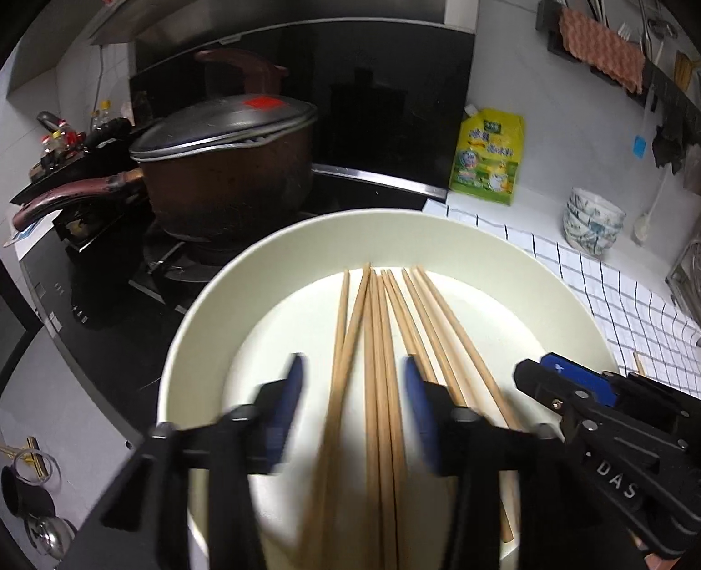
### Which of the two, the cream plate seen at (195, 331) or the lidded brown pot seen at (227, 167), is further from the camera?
the lidded brown pot

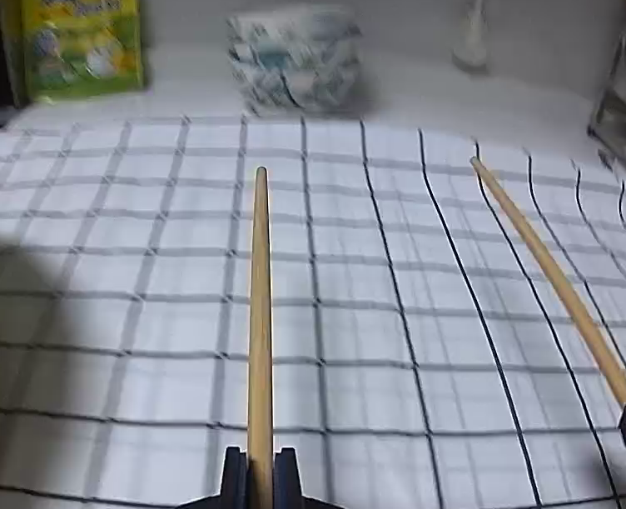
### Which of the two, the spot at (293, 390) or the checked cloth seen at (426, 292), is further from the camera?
the checked cloth seen at (426, 292)

